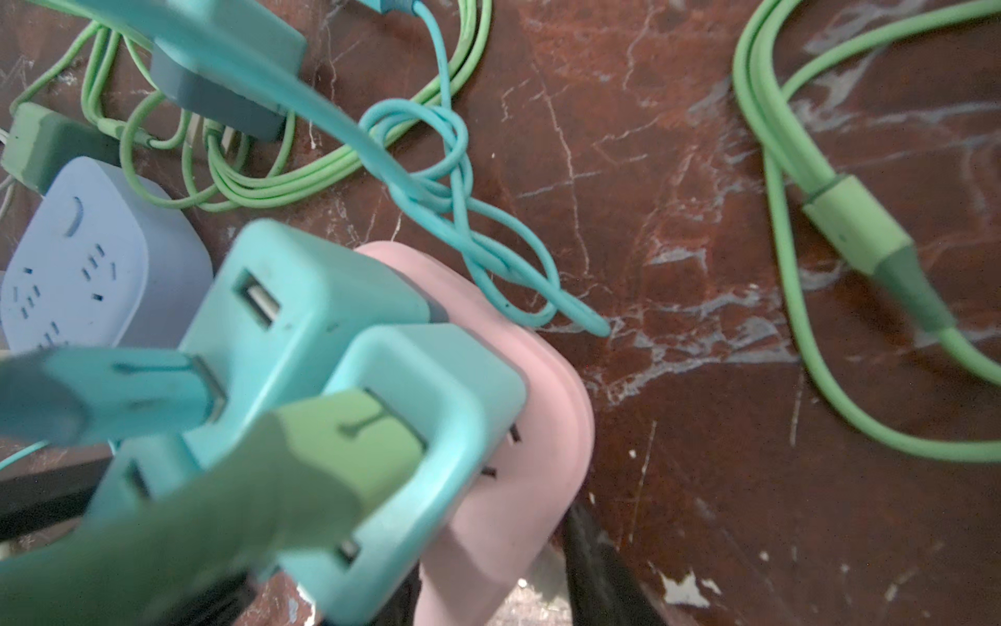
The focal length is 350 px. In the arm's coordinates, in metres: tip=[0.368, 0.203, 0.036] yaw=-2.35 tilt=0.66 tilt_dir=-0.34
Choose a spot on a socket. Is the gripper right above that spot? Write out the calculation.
Socket: at (541, 412)
Where the gripper would land: (483, 515)
Gap right in the picture ≈ 0.016 m
Gap up in the picture ≈ 0.026 m
Picture right, in the arm's axes = (cos(yaw), sin(yaw)) = (cos(-2.35), sin(-2.35)) = (-0.703, -0.711)
Picture up, in the arm's axes = (-sin(yaw), cos(yaw)) = (0.711, -0.703)
Move = gap right * picture right + gap up * picture up = 0.016 * (-0.703, -0.711) + 0.026 * (0.711, -0.703) = (0.007, -0.030) m
New position = tip + move = (0.368, 0.203) + (0.007, -0.030) = (0.375, 0.173) m
Length of the move = sqrt(0.007^2 + (-0.030)^2) = 0.031 m
Lined up (within 0.02 m)? 0.031 >= 0.02, so no
